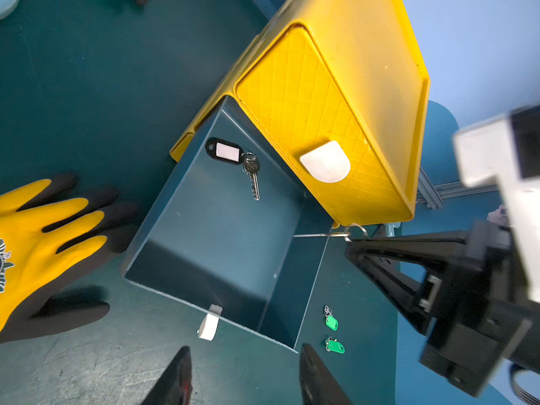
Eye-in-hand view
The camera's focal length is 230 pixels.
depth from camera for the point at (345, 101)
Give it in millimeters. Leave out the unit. 155
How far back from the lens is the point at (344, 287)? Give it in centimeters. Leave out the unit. 52.7
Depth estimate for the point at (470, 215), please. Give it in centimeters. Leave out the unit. 77.3
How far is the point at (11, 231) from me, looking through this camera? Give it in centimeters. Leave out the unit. 16.4
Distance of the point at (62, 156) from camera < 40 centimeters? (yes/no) yes
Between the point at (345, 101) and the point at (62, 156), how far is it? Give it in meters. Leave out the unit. 0.266
